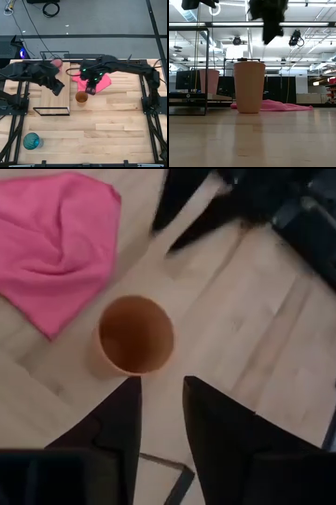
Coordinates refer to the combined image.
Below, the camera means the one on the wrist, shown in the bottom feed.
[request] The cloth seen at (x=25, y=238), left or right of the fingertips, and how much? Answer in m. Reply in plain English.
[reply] Laterally, the cloth seen at (x=25, y=238) lies away from the gripper tips by 0.16 m left.
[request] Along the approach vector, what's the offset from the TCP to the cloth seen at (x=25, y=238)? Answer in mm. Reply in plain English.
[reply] Only counting the approach direction, the cloth seen at (x=25, y=238) is forward of the fingertip plane by 327 mm.
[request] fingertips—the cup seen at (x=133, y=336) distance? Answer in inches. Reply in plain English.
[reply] The distance from the fingertips to the cup seen at (x=133, y=336) is 12 in.
